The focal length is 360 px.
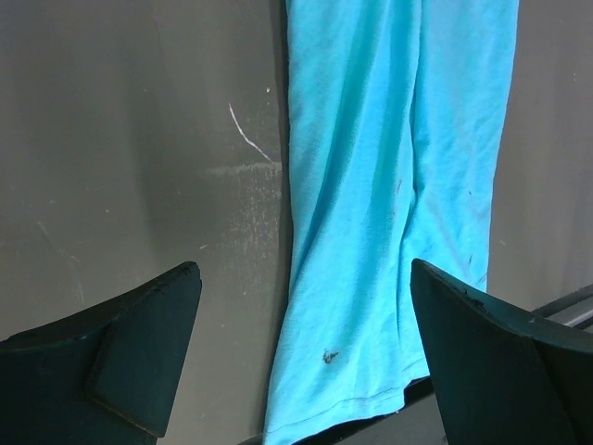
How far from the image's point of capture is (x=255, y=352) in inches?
9.05

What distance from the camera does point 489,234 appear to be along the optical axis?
0.323 m

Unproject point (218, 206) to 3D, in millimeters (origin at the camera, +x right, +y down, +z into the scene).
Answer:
(-45, -9, 198)

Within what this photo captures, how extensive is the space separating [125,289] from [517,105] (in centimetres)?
32.7

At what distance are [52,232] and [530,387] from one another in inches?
7.32

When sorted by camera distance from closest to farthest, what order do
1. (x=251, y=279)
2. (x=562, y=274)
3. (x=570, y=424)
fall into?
1. (x=570, y=424)
2. (x=251, y=279)
3. (x=562, y=274)

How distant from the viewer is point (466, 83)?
10.03 inches

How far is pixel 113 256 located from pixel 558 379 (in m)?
0.180

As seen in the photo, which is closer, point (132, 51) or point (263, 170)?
point (132, 51)

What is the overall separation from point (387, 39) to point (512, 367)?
193 millimetres

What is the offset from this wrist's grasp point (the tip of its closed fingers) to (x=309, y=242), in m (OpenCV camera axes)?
(0.004, -0.008, 0.066)

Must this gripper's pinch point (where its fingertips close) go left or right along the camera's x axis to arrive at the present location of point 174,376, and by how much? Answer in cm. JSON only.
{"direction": "left", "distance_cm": 4.4}

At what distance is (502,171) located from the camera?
312 mm

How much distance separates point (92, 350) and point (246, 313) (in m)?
0.149

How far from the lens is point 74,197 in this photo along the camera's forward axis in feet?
0.540

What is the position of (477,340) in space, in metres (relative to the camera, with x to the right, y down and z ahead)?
(0.044, 0.029, 0.090)

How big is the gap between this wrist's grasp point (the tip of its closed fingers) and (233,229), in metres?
0.070

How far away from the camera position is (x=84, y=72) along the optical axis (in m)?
0.157

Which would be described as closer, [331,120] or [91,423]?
[91,423]

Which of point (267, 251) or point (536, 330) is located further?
point (267, 251)

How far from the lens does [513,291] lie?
0.363 metres

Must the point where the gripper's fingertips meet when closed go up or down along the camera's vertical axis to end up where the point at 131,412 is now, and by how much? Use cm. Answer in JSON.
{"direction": "down", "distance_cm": 2.9}

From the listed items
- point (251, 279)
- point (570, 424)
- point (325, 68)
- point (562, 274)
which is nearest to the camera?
point (570, 424)

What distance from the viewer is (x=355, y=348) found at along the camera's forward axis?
256 mm

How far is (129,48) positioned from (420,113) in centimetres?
17.2

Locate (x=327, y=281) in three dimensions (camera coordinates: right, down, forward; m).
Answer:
(0.017, 0.037, 0.231)

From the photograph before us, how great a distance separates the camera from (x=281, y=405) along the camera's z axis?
240 millimetres
